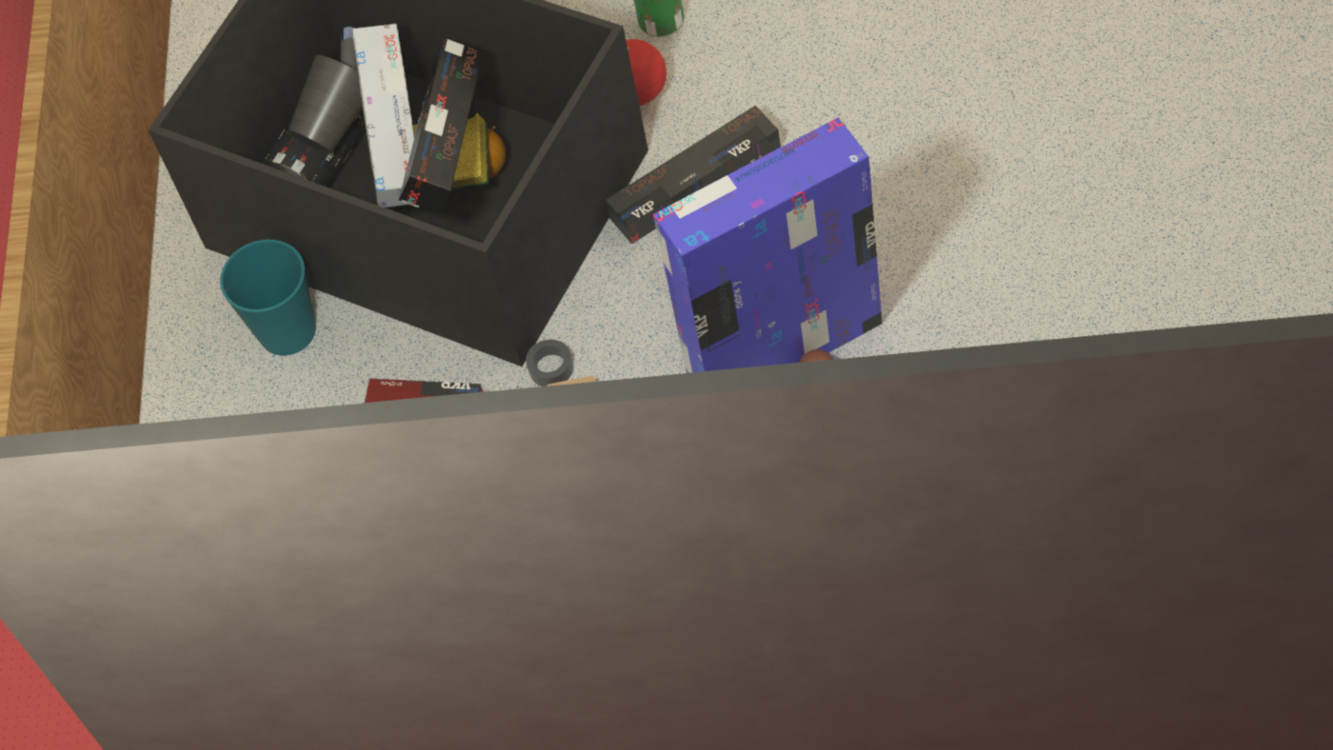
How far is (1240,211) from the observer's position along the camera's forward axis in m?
2.705

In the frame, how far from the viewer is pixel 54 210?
9.112 feet

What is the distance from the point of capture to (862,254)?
2.557 meters

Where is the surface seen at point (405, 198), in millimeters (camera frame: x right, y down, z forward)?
(-265, -179, 2607)

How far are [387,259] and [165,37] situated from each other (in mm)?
817

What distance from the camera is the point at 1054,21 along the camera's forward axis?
286.0cm

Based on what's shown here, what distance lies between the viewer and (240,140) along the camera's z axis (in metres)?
2.809

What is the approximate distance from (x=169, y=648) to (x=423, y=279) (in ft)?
1.638

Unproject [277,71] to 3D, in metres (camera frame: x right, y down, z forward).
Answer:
(-0.428, -0.334, 2.832)

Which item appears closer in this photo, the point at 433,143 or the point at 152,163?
the point at 433,143

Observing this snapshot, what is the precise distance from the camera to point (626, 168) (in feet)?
9.158

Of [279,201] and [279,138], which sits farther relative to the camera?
[279,138]

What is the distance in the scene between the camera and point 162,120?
2.650 metres

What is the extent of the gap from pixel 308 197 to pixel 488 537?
0.569m

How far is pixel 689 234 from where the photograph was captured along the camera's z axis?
2405mm

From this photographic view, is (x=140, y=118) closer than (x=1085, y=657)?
No

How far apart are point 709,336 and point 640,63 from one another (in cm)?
42.1
